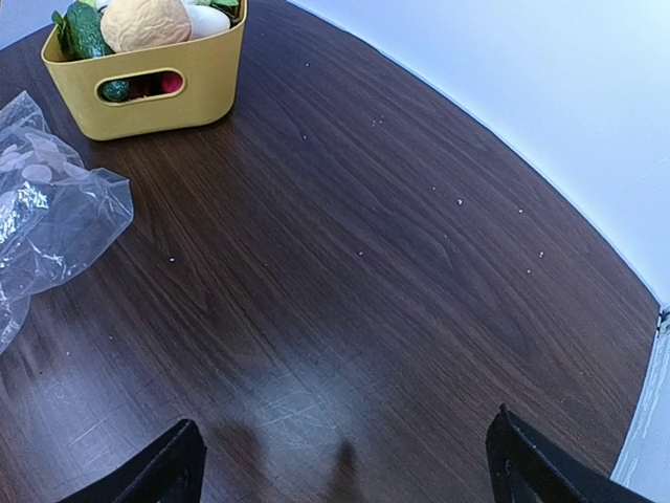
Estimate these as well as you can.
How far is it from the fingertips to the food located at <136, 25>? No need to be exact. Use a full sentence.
The Euclidean distance from the gripper fingertips to the food located at <136, 25> is 30 cm.
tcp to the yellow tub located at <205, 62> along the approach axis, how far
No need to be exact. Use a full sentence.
The yellow tub lies ahead of the gripper tips, along the gripper axis, by 25 cm.
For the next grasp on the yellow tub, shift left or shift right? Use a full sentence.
Horizontally, the yellow tub is offset from the gripper to the left.
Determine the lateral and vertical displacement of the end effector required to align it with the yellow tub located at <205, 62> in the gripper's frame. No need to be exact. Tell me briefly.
Move 12 cm left and 13 cm up.
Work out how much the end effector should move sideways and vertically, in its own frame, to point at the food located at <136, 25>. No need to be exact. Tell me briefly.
It's 16 cm left and 16 cm up.
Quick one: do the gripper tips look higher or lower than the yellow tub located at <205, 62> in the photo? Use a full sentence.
In the photo, the gripper tips appear lower than the yellow tub located at <205, 62>.
